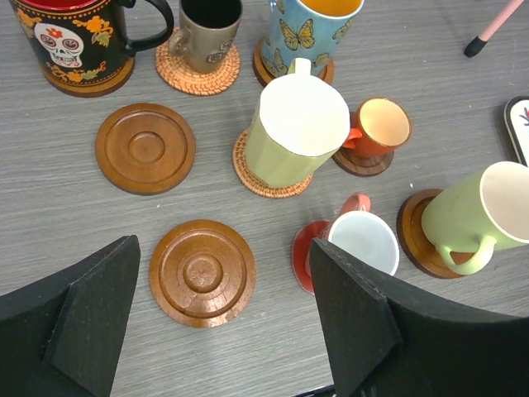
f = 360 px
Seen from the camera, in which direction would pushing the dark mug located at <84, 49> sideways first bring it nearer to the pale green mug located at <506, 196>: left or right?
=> right
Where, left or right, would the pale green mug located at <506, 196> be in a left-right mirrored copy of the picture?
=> left
